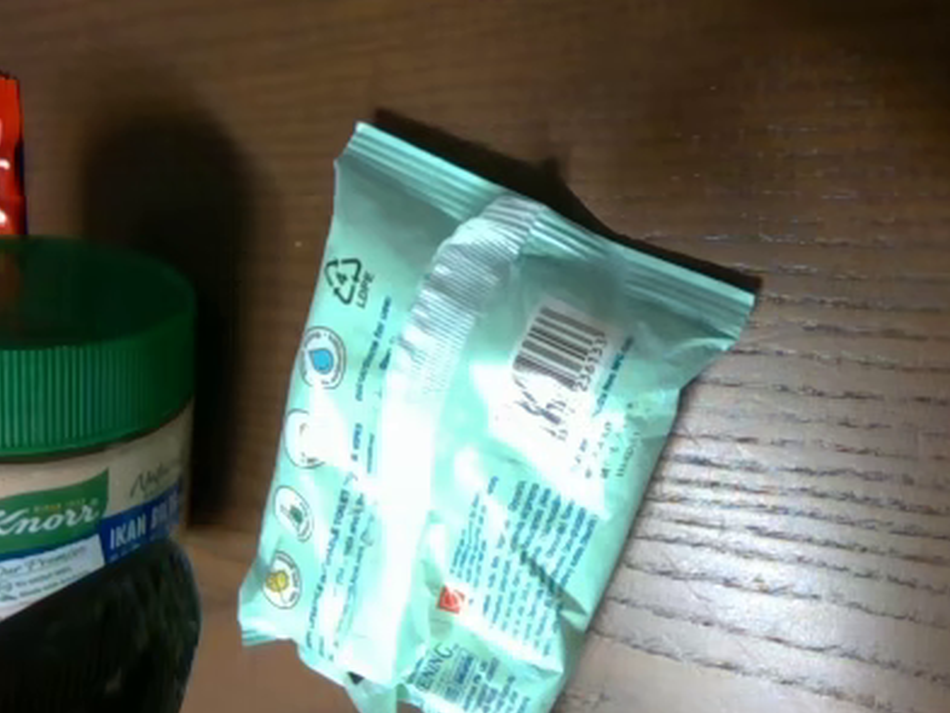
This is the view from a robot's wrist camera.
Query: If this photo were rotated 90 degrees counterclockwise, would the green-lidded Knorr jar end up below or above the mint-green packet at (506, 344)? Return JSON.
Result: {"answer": "below"}
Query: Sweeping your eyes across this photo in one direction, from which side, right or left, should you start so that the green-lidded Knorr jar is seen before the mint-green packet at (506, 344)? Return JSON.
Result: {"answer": "left"}
